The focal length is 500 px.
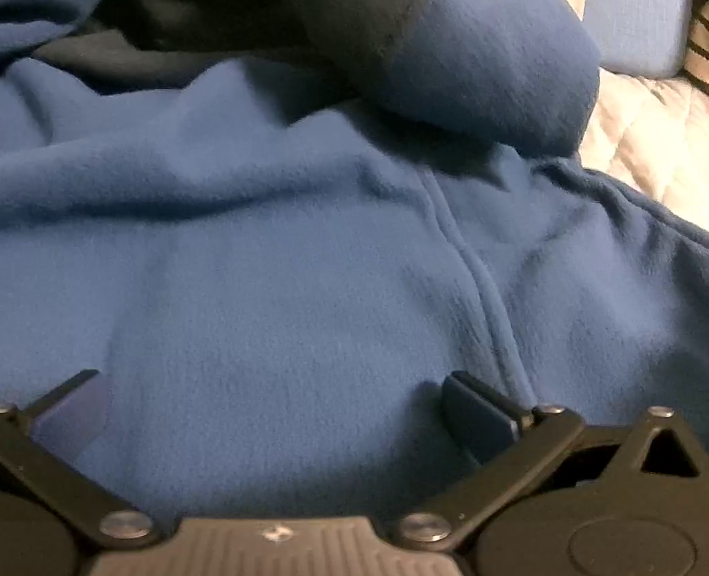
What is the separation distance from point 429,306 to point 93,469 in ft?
0.424

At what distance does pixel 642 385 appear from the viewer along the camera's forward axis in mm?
161

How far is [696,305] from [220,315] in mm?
200

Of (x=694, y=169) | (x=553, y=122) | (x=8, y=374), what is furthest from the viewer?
(x=694, y=169)

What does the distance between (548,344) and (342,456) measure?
0.284 ft

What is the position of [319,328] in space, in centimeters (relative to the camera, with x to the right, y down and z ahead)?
(-1.2, 1.4, 18.0)

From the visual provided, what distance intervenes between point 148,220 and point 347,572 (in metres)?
0.178

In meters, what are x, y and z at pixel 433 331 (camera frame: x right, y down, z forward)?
(0.029, 0.016, 0.184)

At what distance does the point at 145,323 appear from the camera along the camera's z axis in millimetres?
172

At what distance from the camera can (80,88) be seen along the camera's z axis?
0.793 ft

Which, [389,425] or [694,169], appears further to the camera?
[694,169]

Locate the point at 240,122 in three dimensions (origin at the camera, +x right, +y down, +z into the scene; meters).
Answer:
(-0.053, -0.079, 0.232)

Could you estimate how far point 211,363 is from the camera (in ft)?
0.533

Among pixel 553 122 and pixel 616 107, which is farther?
pixel 616 107

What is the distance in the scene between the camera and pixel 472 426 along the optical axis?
126 millimetres

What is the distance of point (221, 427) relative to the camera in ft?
0.476

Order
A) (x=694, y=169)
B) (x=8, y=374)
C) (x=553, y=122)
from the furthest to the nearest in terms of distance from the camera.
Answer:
(x=694, y=169) → (x=553, y=122) → (x=8, y=374)

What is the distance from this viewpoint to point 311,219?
22.3cm

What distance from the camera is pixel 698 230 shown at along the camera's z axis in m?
0.219

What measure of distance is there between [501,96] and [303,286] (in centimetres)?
12.4

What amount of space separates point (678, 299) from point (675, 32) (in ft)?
1.424

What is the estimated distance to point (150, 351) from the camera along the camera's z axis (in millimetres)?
164

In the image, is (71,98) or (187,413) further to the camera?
(71,98)
